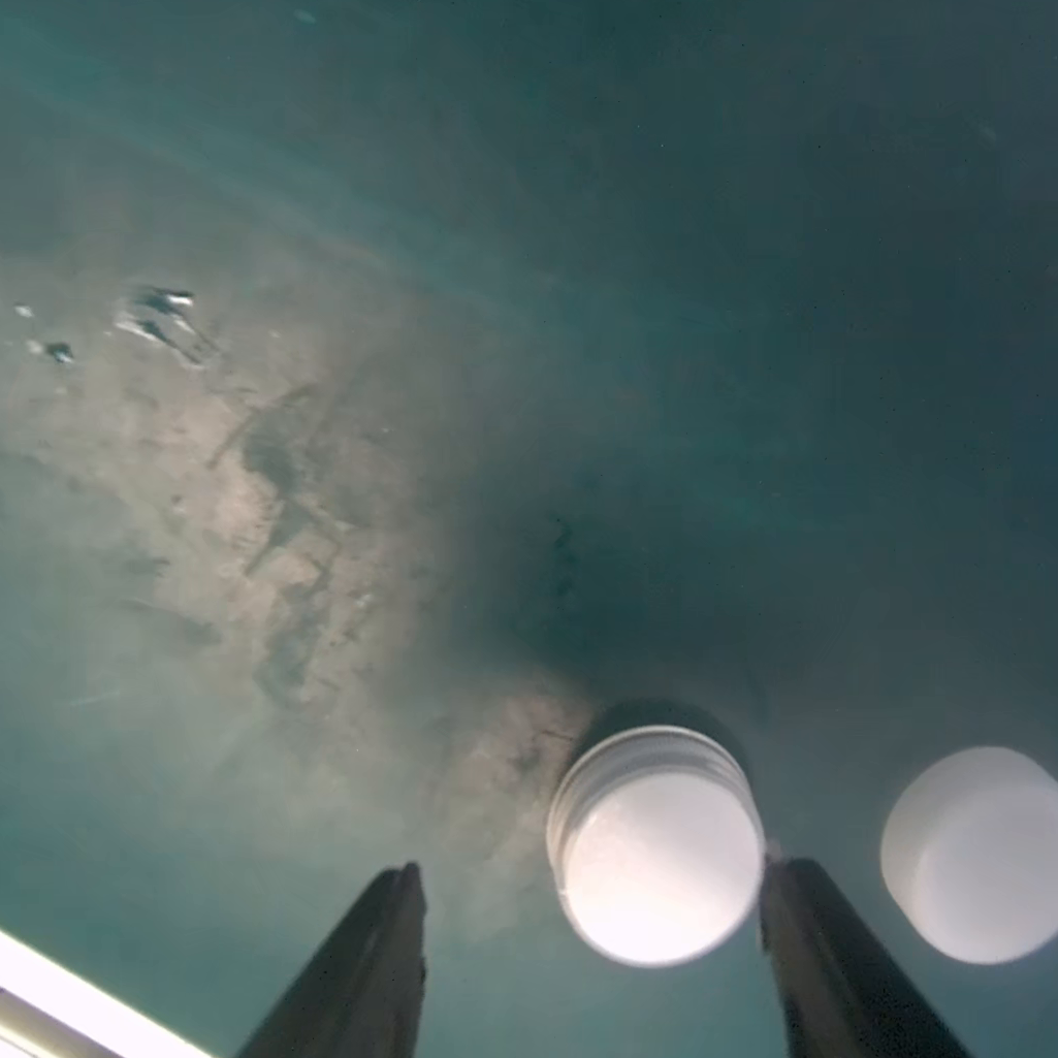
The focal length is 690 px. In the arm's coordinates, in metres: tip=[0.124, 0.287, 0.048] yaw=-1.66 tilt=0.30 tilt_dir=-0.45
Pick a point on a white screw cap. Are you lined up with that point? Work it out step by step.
White screw cap: pixel (661, 846)
Spot straight below the gripper: (568, 778)
Gap right in the image ≈ 0.016 m
Gap up in the image ≈ -0.009 m
Image right, in the arm's axes = (cos(yaw), sin(yaw)) = (cos(-1.66), sin(-1.66)) = (-0.089, -0.996)
Image up, in the arm's axes = (-sin(yaw), cos(yaw)) = (0.996, -0.089)
Move = gap right × image right + gap up × image up = 0.016 × (-0.089, -0.996) + (-0.009) × (0.996, -0.089) = (-0.010, -0.015) m
Target = tip + move = (0.124, 0.287) + (-0.010, -0.015) = (0.114, 0.272) m
Distance to move = √((-0.010)² + (-0.015)²) = 0.018 m
Lined up (within 0.02 m)? 0.018 < 0.02, so yes
